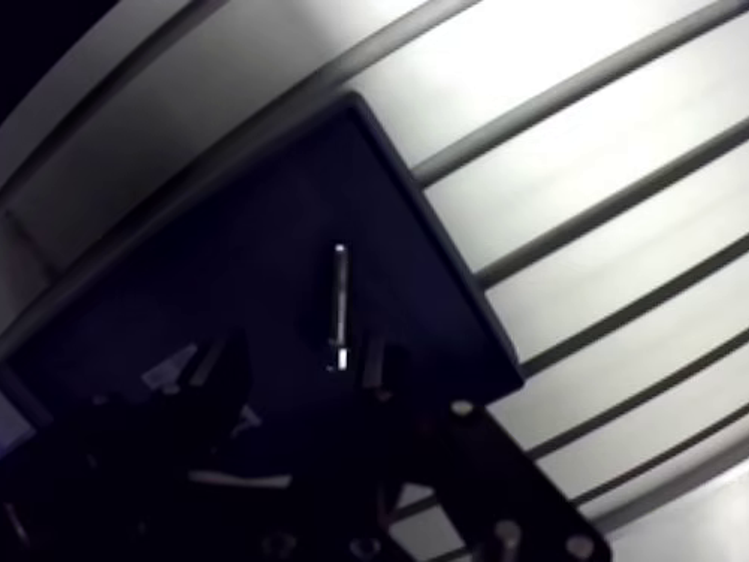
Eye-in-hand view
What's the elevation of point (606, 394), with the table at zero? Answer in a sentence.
It's 0.0 cm up.

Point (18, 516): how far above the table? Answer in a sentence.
Its height is 14.7 cm.

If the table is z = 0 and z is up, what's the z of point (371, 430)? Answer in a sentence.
Its height is 11.5 cm.

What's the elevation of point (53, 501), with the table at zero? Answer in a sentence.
Its height is 14.0 cm.

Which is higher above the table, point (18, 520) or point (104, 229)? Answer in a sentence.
It's point (18, 520).

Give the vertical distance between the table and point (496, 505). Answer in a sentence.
It's 13.9 cm up.

